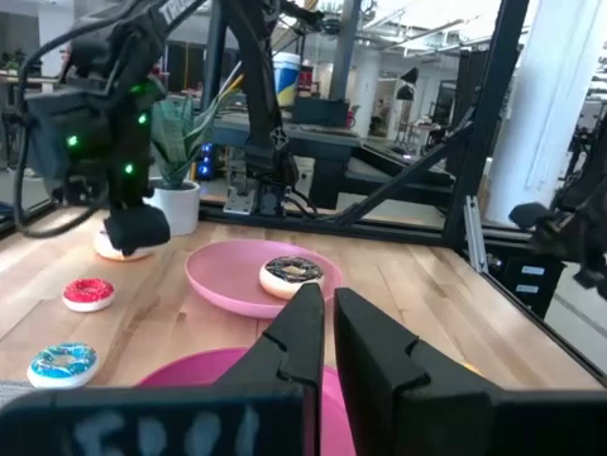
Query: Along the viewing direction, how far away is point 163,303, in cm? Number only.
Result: 43.0
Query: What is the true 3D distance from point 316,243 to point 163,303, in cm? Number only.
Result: 30.3
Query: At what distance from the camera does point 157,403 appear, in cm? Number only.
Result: 3.5
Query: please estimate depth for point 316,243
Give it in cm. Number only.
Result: 67.5
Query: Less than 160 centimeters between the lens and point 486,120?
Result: Yes.
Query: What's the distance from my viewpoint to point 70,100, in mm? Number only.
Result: 362
